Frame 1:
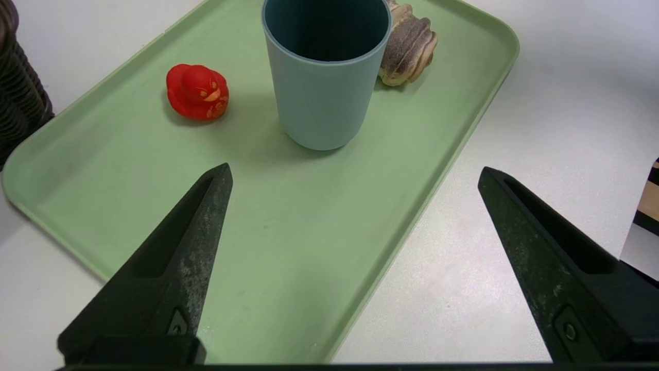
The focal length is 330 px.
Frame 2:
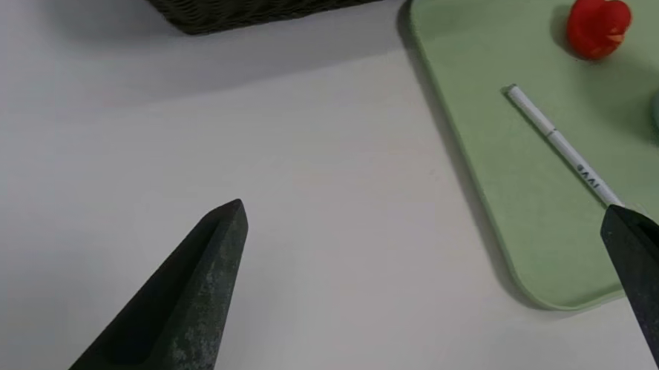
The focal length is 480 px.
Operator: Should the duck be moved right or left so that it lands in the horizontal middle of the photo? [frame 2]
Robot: left
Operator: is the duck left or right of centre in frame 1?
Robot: left
